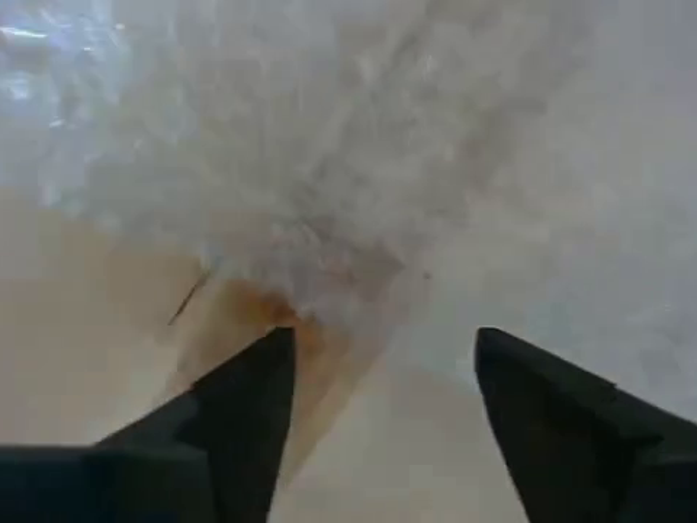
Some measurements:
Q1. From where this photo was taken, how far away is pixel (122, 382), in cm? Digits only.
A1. 12.6

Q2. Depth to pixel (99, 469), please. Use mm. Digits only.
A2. 35

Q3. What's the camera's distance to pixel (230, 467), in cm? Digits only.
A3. 6.4

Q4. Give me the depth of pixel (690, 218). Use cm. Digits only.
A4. 14.0

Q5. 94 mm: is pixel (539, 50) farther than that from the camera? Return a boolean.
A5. True

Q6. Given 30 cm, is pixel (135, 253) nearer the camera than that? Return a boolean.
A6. True

